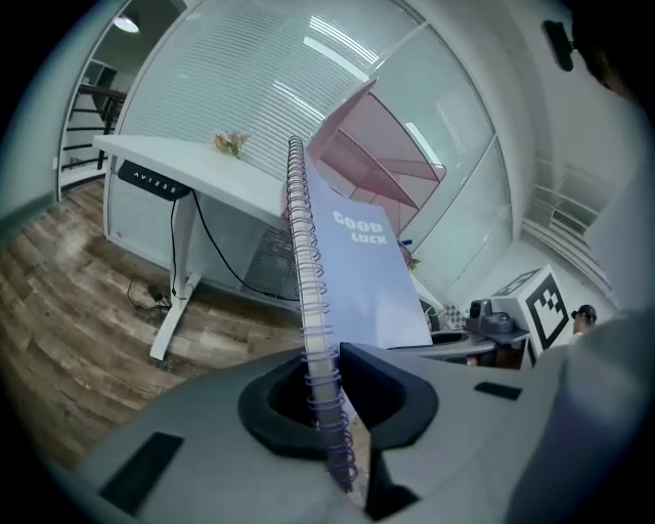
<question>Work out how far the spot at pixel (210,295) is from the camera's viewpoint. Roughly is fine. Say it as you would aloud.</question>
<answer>eight hundred forty-three millimetres</answer>
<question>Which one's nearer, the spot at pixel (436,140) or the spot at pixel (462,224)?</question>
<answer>the spot at pixel (436,140)</answer>
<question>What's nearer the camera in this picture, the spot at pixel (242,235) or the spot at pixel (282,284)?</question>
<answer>the spot at pixel (242,235)</answer>
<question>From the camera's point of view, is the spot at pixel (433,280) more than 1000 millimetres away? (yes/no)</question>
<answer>yes</answer>
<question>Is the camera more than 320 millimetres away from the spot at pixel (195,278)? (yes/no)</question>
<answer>yes</answer>
